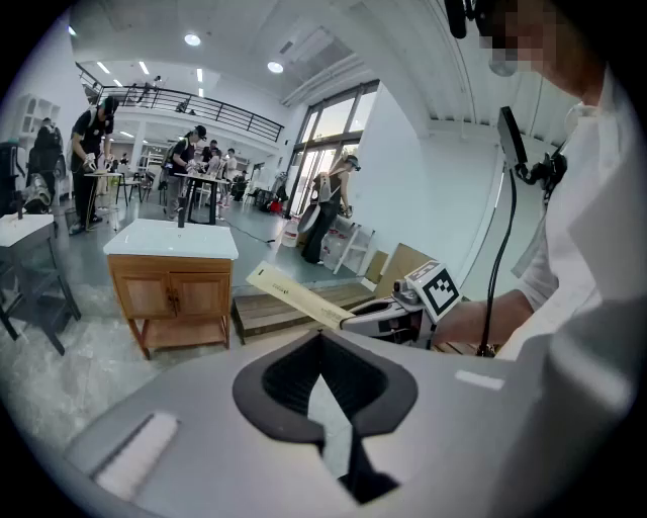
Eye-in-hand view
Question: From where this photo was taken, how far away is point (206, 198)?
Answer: 2.869 m or so.

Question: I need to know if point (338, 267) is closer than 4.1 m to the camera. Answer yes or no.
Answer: yes

